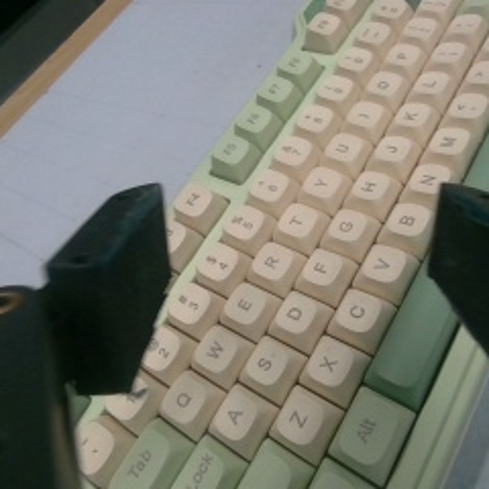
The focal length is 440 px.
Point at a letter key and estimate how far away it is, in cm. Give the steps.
Position in the image: (324, 253)
Edges: (316, 296), (337, 254)
Span in the image = √((337 - 316)² + (296 - 254)²) = 47 px
Real span ≈ 1.6 cm
Depth = focal length × real span / span in the image = 440 × 1.6 / 47 = 15.0 cm
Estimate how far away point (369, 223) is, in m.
0.16
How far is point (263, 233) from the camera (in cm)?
17.2
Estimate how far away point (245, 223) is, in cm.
17.3
